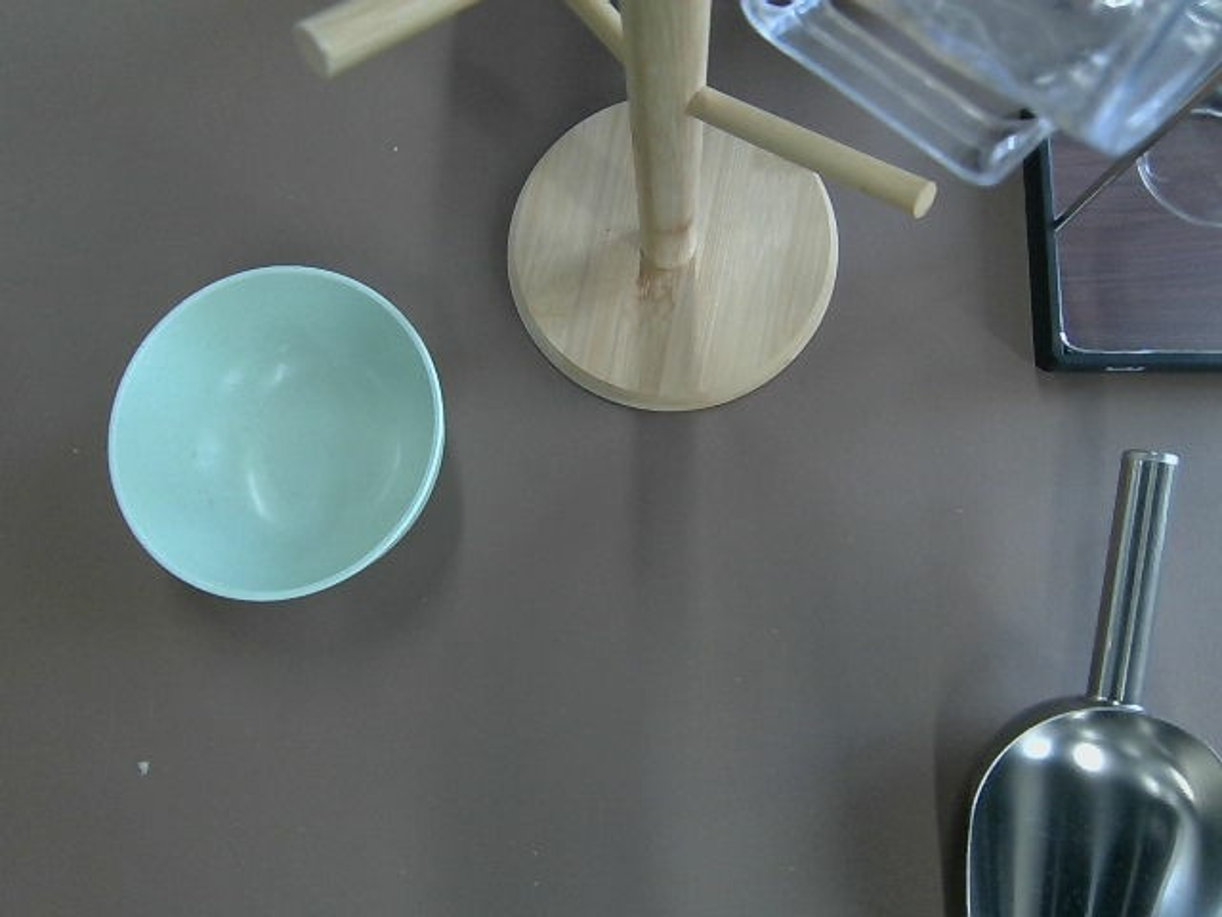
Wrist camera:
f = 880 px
Teleop here, how wide is the pale green bowl at pixel (277, 425) so I can set the jaws? Measure in centimeters. Round it. Leave out the unit.
13
Which of these two is further from the camera: the pale green bowl at pixel (277, 425), the metal scoop at pixel (1096, 807)?
pale green bowl
